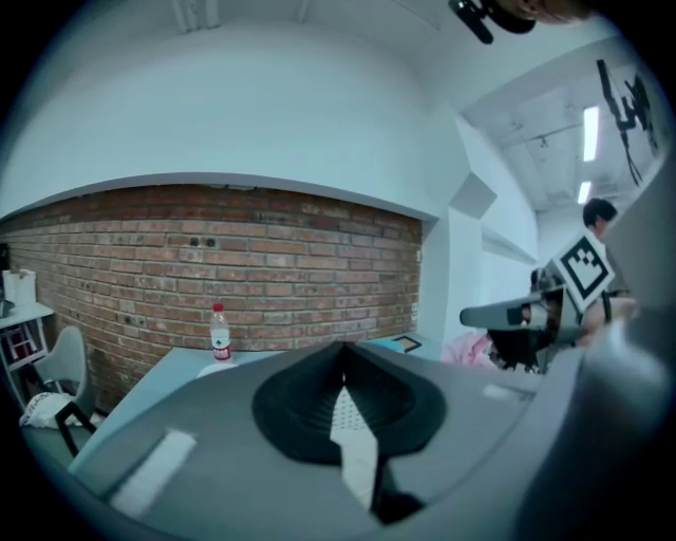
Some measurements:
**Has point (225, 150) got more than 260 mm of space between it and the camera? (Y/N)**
Y

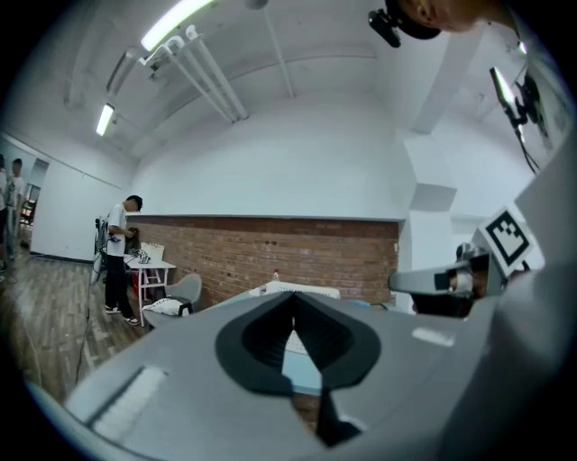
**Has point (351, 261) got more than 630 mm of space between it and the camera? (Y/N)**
Y

